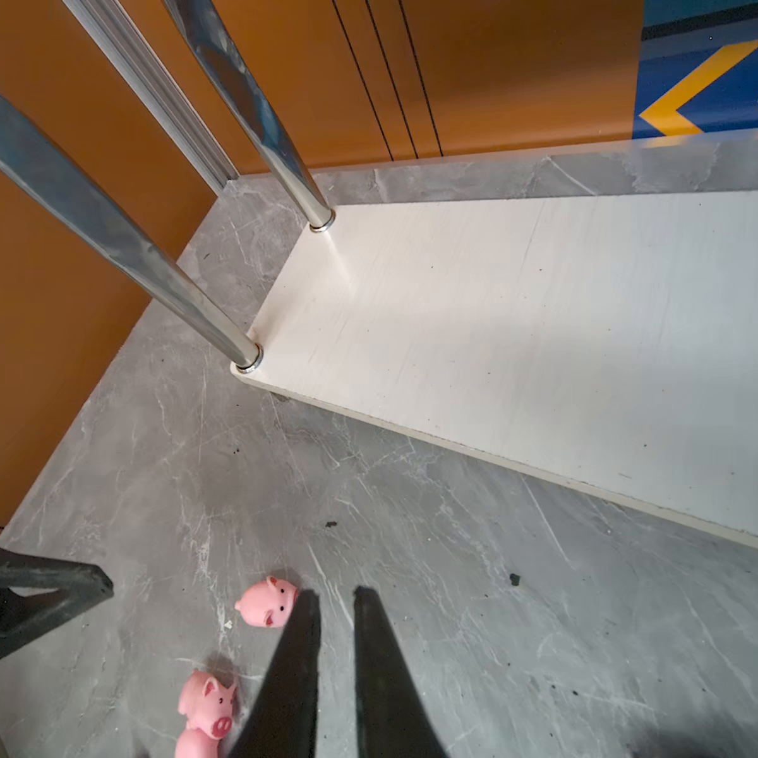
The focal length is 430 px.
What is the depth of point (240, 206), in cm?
67.8
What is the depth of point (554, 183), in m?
0.417
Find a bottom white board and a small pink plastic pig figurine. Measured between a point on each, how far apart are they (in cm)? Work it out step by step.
Bottom white board: pixel (696, 356), depth ≈ 23.3 cm
Small pink plastic pig figurine: pixel (207, 698), depth ≈ 30.6 cm
Gap in the image plane ≈ 37.0 cm
Depth gap = 30.6 - 23.3 = 7.3 cm
Total distance = √(gap in the image plane² + depth gap²) = √(37.0² + 7.3²) = 37.7 cm
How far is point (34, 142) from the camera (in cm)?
23.7
